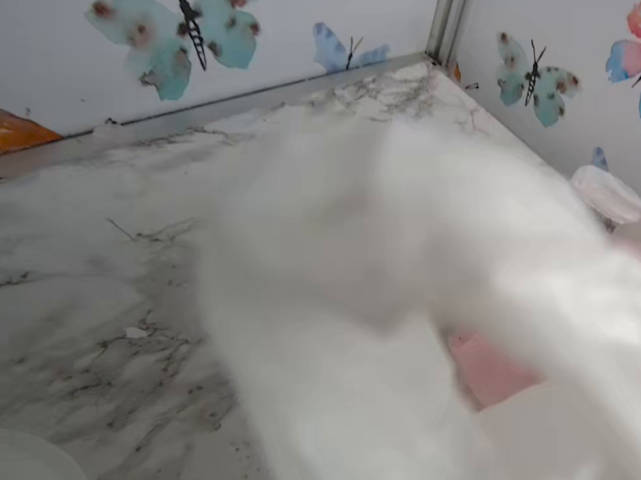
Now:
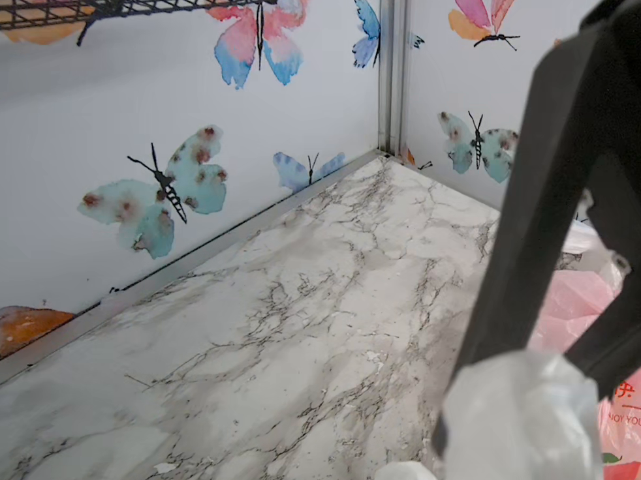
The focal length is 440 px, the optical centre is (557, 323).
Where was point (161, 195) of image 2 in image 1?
[183, 30]
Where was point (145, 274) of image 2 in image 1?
[149, 114]
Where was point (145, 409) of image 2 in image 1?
[124, 263]
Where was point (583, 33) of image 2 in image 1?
moved
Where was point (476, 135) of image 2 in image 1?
[534, 68]
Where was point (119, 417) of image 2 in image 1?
[93, 263]
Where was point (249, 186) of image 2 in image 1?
[281, 50]
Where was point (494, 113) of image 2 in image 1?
[559, 50]
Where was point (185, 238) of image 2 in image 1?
[201, 87]
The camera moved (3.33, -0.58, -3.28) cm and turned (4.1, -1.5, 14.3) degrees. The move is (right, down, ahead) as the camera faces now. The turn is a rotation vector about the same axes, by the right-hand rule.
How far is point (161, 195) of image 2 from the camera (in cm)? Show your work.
Match in image 1: (183, 30)
Lens distortion: small, but non-square pixels can throw off triangulation
Depth ≈ 44.8 cm
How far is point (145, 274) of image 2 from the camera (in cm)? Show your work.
Match in image 1: (149, 114)
Lens distortion: small, but non-square pixels can throw off triangulation
Depth ≈ 46.1 cm
